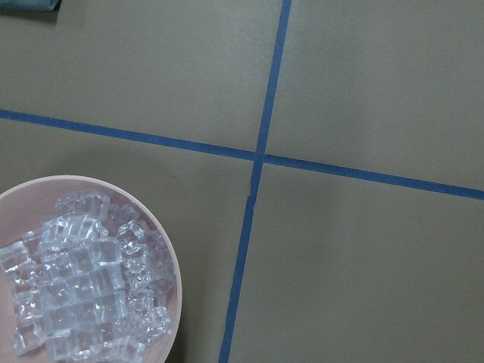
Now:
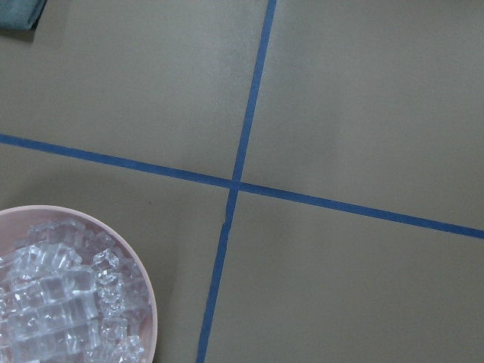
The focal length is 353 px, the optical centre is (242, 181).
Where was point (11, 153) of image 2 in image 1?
[40, 132]
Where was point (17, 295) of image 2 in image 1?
[47, 266]
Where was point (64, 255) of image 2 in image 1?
[90, 227]
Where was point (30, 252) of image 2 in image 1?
[57, 224]
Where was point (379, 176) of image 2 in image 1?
[414, 144]
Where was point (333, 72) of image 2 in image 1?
[360, 36]
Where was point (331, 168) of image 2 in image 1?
[361, 137]
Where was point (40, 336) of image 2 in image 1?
[70, 306]
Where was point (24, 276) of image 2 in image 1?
[53, 248]
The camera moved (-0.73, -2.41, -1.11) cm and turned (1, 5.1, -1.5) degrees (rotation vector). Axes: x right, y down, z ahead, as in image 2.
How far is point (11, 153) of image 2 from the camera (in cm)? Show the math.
Match in image 1: (40, 132)
Lens distortion: small
Without the rotation = (40, 132) rotated by (-1, -5.1, 1.5) degrees = (-2, 130)
Parallax in y = 130 - 153 = -23 px
Pixels from centre = 130 - 181 = -51 px
Depth = (focal length * move down - pixels from centre * move ahead) / parallax = (353 * (-2.41) - (-51) * (-1.11)) / (-23) = (-850.73 - 56.61) / (-23) = -907.34 / (-23) = 39.4 cm
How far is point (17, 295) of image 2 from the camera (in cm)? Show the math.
Match in image 1: (47, 266)
Lens distortion: small
Without the rotation = (47, 266) rotated by (-1, -5.1, 1.5) degrees = (0, 272)
Parallax in y = 272 - 295 = -23 px
Pixels from centre = 272 - 181 = 91 px
Depth = (focal length * move down - pixels from centre * move ahead) / parallax = (353 * (-2.41) - 91 * (-1.11)) / (-23) = (-850.73 - (-101.01)) / (-23) = -749.72 / (-23) = 32.6 cm
